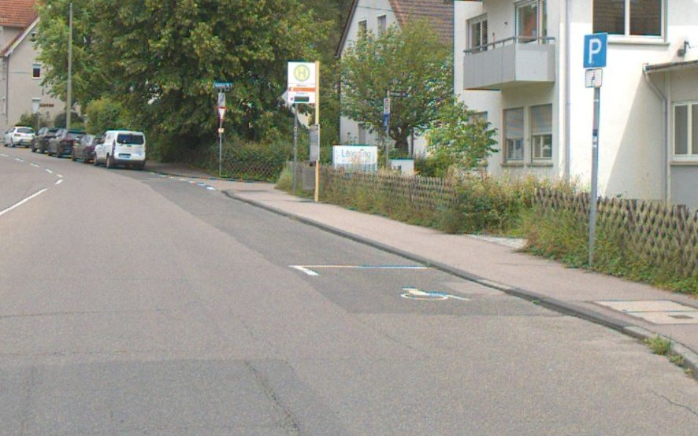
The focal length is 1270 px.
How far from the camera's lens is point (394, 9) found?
67483 millimetres

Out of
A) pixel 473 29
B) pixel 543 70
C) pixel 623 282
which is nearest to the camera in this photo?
pixel 623 282

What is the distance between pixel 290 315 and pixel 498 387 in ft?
11.6

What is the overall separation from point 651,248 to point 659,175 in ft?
64.8

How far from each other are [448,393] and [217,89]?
2028 inches

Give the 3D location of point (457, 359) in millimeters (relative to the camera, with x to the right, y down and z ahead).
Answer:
(800, 990, 9516)

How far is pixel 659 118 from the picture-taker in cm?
3424

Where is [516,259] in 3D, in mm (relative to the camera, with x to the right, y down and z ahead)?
(2273, 530, 17483)

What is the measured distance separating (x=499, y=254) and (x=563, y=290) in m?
4.20

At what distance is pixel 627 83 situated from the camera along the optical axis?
112 ft

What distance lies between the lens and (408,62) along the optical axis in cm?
5974

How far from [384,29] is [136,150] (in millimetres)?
13116

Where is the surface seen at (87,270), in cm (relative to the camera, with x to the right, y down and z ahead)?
(-314, 60, 1525)

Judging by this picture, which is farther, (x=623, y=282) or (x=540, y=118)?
(x=540, y=118)

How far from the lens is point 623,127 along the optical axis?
112 feet

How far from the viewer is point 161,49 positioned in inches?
2322

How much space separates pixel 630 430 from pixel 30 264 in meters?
10.5

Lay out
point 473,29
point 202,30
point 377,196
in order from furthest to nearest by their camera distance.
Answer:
point 202,30 → point 473,29 → point 377,196

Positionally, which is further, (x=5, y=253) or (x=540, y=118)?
(x=540, y=118)

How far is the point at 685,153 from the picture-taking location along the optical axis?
34495 mm

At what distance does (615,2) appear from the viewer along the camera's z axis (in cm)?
3854

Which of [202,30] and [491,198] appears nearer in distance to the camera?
[491,198]

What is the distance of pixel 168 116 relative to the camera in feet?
201
